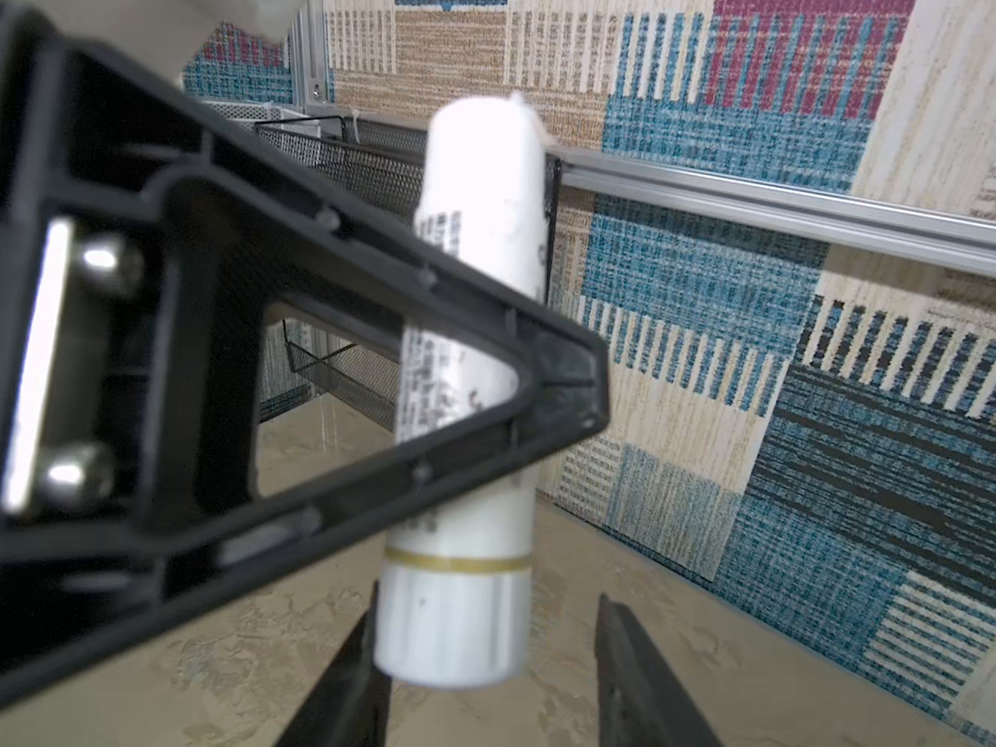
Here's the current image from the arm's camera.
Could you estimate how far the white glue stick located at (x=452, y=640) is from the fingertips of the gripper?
2.4 cm.
